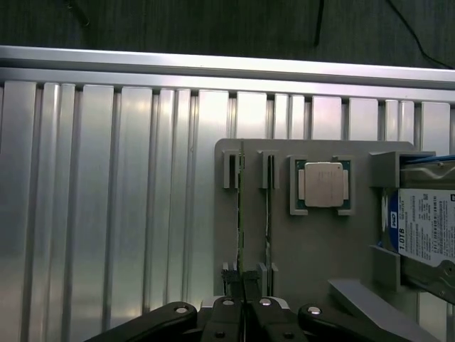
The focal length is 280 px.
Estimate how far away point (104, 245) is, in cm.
28.1
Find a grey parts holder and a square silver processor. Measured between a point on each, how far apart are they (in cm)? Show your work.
Grey parts holder: pixel (320, 246), depth ≈ 27.8 cm
Square silver processor: pixel (324, 178), depth ≈ 26.8 cm
Offset in the image plane ≈ 6.8 cm
Depth offset = 27.8 − 26.8 = 1.0 cm
Distance = √(offset in the image plane² + depth offset²) = √(6.8² + 1.0²) = 6.9 cm
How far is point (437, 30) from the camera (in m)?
1.207
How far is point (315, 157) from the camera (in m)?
0.282
